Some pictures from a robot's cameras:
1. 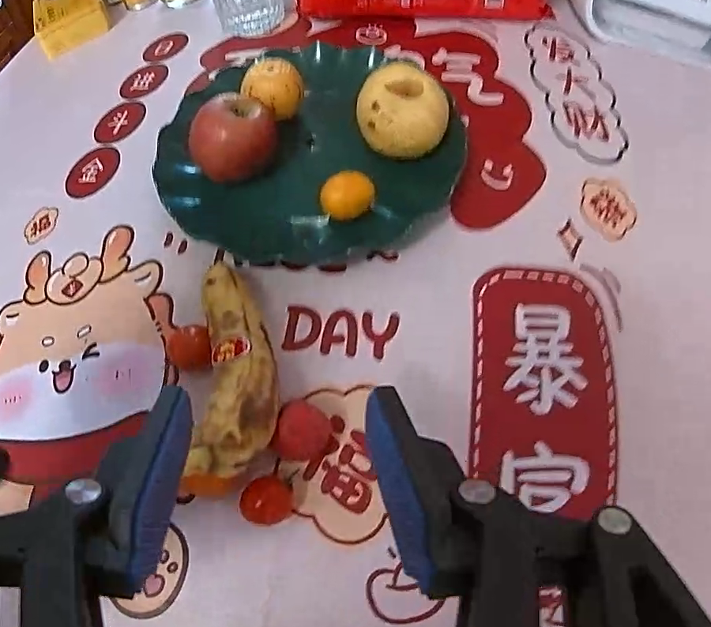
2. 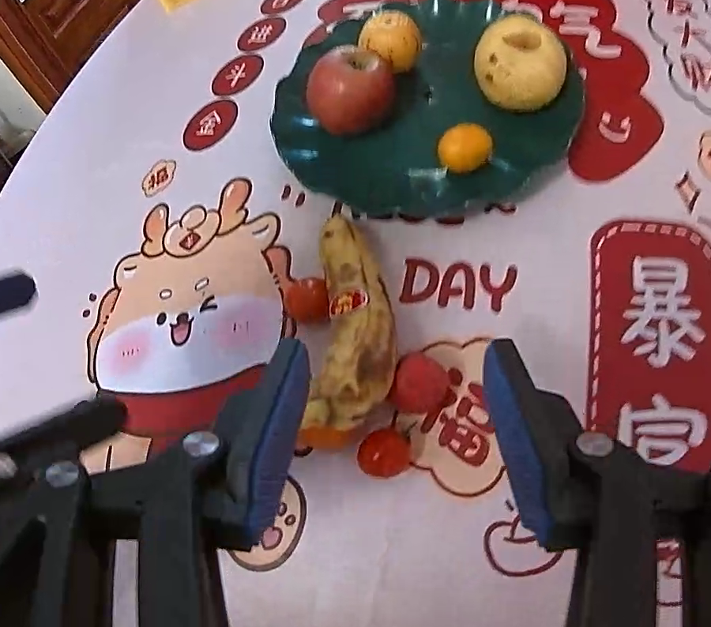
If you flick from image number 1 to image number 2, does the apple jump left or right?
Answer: Right
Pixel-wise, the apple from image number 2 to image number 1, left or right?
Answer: Left
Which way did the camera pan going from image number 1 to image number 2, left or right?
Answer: Left
